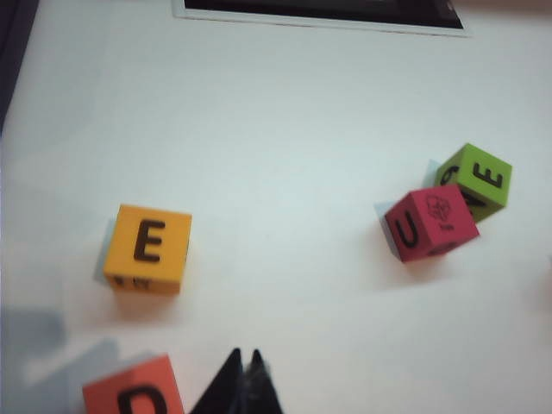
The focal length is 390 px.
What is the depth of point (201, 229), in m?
0.339
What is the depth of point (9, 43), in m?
0.326
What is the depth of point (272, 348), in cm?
31.0
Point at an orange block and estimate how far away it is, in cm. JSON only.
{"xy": [144, 388], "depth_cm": 23.5}
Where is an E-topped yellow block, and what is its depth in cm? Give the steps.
Pixel: (148, 247)
Opposite edges: (110, 245), (185, 256)
Size in the image = √((185 − 110)² + (256 − 245)²) = 76 px
Actual size ≈ 5.0 cm
Depth = focal length × actual size / size in the image = 390 × 5.0 / 76 = 25.7 cm
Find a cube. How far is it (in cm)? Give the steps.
Pixel: (481, 176)
Opposite edges: (452, 156), (505, 204)
Size in the image = √((505 − 452)² + (204 − 156)²) = 72 px
Actual size ≈ 6.7 cm
Depth = focal length × actual size / size in the image = 390 × 6.7 / 72 = 36.3 cm
